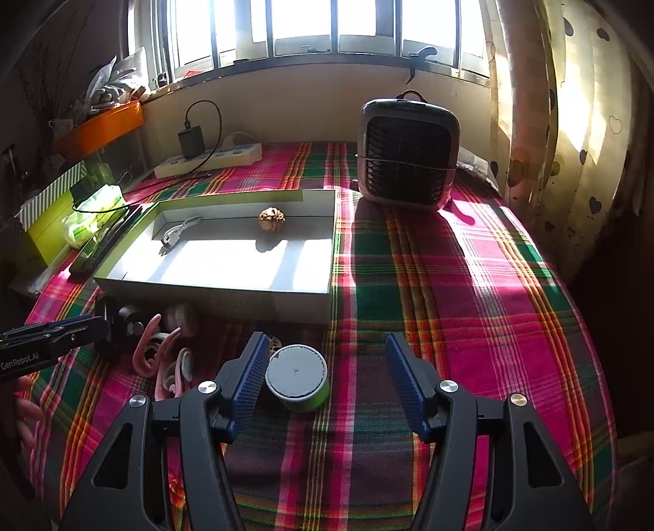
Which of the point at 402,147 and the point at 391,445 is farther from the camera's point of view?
the point at 402,147

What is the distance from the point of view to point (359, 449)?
0.121 metres

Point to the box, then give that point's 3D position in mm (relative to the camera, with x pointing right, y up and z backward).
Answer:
(310,304), at (-10, -20, -171)

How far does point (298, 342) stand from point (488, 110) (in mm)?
646

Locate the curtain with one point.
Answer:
(581, 123)

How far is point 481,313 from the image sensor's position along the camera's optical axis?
18.4 cm

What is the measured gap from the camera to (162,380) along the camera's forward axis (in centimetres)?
13.5

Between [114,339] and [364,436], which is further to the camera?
[114,339]

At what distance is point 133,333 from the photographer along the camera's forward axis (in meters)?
0.155

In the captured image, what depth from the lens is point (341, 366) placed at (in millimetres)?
161

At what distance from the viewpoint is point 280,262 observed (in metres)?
0.233

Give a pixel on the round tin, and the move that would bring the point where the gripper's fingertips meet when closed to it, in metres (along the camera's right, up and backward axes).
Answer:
[296, 377], offset (-0.016, -0.019, 0.004)

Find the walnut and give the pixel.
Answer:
(271, 218)

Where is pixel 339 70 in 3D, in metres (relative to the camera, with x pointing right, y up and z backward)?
(0.032, 0.437, -0.408)

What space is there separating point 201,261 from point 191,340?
93mm

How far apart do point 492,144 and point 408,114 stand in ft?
1.054

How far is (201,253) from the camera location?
24.8 cm

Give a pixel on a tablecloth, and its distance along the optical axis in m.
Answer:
(470, 286), 0.206 m

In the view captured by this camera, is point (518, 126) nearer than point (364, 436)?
No

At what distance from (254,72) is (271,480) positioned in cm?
66.3

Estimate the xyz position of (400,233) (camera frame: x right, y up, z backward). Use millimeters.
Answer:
(82, 45, -263)

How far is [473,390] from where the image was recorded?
13.8 cm
